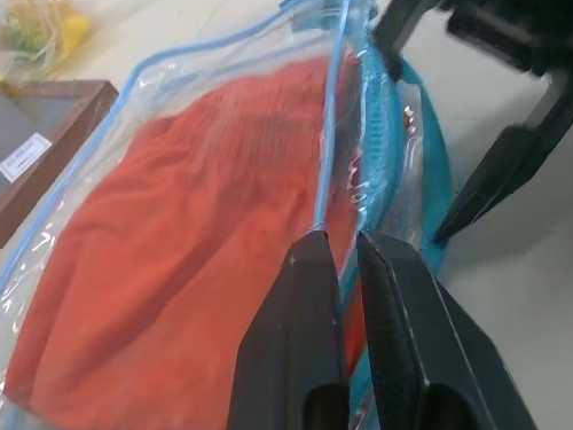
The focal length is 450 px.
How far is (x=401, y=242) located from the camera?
8.5cm

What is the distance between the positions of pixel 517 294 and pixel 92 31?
434 mm

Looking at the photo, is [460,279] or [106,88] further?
[106,88]

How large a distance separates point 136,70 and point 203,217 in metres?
0.170

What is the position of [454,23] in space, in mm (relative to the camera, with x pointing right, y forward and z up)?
(61, 162, 70)

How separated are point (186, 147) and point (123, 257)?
58mm

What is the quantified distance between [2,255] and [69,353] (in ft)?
0.496

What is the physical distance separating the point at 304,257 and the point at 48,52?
406mm

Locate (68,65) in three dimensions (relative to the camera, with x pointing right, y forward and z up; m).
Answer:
(-0.198, 0.409, 0.135)

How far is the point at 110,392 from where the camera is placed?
164 mm

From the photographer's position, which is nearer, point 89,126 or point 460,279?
point 460,279

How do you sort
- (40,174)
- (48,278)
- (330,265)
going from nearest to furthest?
(330,265) → (48,278) → (40,174)

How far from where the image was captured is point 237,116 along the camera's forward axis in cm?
20.5

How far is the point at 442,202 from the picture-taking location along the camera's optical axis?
0.566 ft

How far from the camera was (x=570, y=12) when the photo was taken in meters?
0.134

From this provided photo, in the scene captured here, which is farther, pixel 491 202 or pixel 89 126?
pixel 89 126

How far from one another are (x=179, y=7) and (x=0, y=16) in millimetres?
153

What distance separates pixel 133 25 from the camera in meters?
0.418

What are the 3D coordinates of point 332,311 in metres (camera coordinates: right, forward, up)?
(0.007, 0.067, -0.014)

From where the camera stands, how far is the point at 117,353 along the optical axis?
0.169 meters

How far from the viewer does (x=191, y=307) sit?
6.69 inches

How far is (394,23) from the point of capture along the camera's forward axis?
6.47 inches

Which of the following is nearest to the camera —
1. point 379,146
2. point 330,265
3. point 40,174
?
point 330,265
